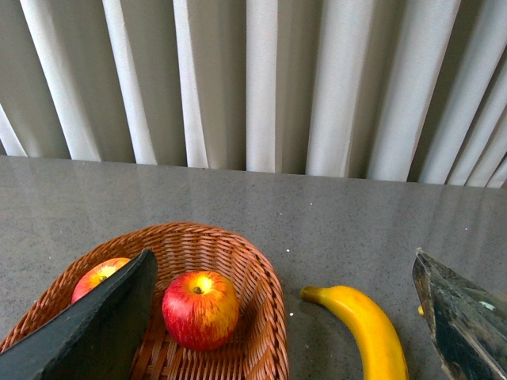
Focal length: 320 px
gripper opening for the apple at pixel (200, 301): 7 cm
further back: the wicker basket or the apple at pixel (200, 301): The wicker basket
